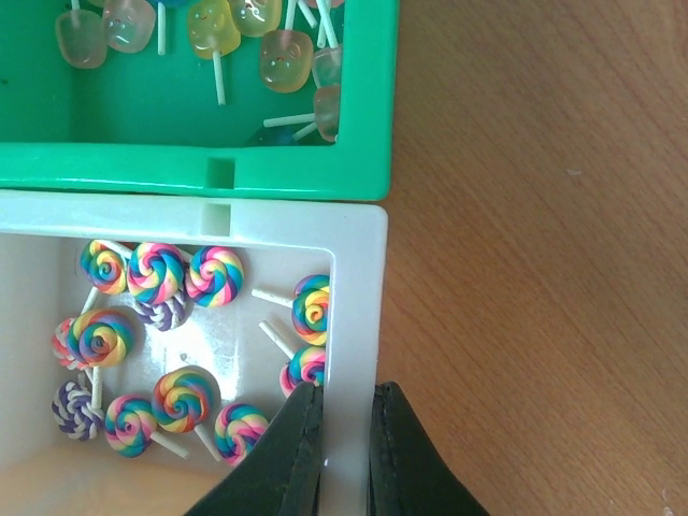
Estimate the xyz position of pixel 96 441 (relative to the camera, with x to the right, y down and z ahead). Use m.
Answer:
(-0.110, 0.081, 0.184)

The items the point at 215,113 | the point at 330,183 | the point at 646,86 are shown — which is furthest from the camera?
the point at 215,113

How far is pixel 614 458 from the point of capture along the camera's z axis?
0.143 m

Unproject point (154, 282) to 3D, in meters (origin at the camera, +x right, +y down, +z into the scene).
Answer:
(-0.074, 0.010, 0.163)

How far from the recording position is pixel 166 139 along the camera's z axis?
0.177 metres

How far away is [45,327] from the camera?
6.95 inches

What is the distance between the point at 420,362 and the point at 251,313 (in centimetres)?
6.9

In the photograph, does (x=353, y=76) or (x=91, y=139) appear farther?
(x=91, y=139)

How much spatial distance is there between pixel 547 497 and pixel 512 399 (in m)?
0.037

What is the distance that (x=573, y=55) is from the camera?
0.144 metres

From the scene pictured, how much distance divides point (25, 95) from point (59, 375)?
0.118 metres

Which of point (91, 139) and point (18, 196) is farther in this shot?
point (91, 139)

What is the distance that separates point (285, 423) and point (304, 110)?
0.125 meters

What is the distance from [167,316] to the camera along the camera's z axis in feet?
0.559

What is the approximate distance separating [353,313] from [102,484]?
0.153 metres

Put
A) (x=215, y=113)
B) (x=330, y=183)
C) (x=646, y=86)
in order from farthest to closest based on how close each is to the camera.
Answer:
(x=215, y=113), (x=646, y=86), (x=330, y=183)

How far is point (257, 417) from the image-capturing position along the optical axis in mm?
163

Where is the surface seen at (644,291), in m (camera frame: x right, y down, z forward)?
(0.101, 0.012, 0.140)

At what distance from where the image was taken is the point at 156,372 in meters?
0.177

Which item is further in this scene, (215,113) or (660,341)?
(215,113)

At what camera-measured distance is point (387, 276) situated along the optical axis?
15.9 cm

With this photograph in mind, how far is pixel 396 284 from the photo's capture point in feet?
0.521

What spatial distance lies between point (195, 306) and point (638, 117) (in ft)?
0.577
